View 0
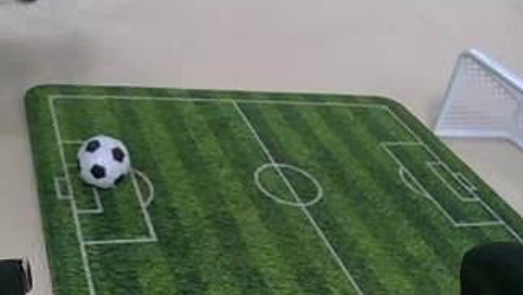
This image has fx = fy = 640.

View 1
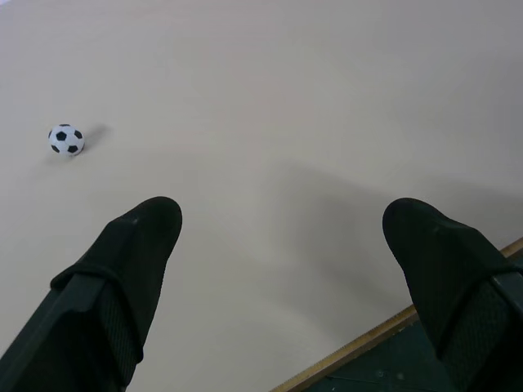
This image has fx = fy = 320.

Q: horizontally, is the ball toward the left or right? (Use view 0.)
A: left
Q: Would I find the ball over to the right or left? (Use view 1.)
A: left
